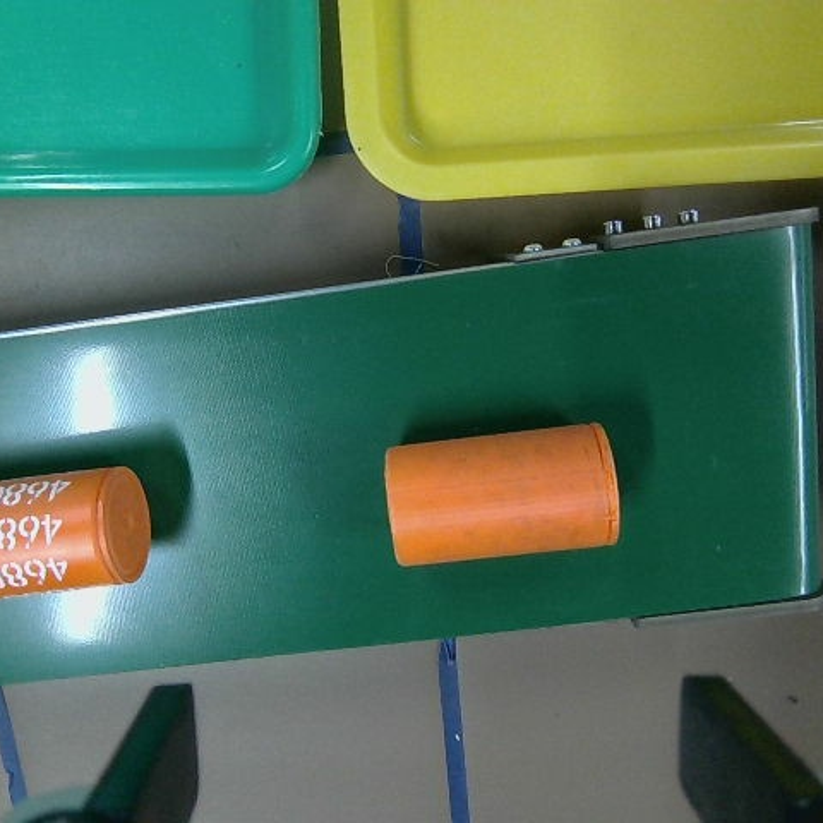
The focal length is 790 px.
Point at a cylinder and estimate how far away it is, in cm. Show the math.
Position in the image: (52, 532)
Endpoints: (18, 478), (31, 592)
Size in pixels = √((31 - 18)² + (592 - 478)²) = 115 px
True size ≈ 4.4 cm
Distance from the camera = focal length × true size / size in pixels = 790 × 4.4 / 115 = 30.2 cm
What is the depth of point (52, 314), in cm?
38.3
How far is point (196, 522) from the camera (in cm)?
33.0
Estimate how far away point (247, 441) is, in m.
0.32
